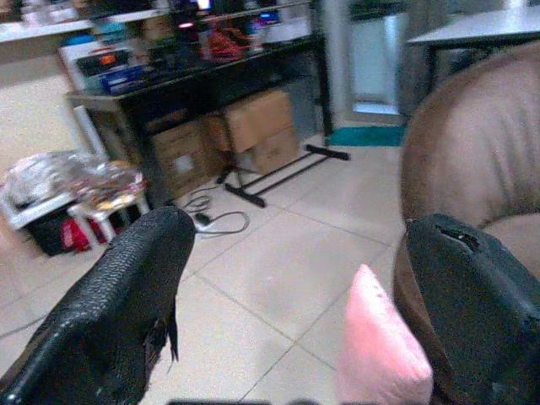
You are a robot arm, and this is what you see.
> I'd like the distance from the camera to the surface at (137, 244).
Roughly 7.3 centimeters from the viewpoint.
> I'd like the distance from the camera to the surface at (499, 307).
Roughly 6.4 centimeters from the viewpoint.
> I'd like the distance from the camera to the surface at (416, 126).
Roughly 75.1 centimeters from the viewpoint.
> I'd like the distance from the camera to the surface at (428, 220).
Roughly 9.1 centimeters from the viewpoint.
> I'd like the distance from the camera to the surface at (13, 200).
Roughly 157.6 centimeters from the viewpoint.
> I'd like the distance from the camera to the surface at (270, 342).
Roughly 106.3 centimeters from the viewpoint.
